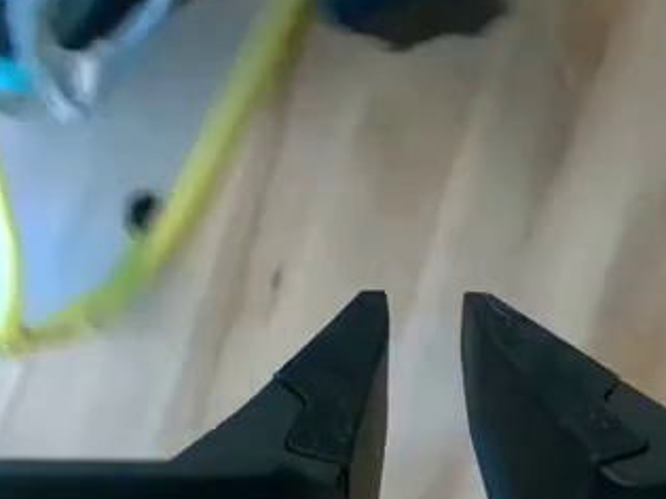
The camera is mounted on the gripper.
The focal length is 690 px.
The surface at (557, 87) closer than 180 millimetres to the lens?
No.

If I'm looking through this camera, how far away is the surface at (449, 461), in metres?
0.239 metres.

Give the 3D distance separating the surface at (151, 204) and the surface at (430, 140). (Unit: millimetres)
135 millimetres.

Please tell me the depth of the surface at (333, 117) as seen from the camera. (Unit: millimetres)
274 millimetres.

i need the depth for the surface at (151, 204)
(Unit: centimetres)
31.3 centimetres.

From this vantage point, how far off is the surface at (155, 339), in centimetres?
30.4 centimetres.

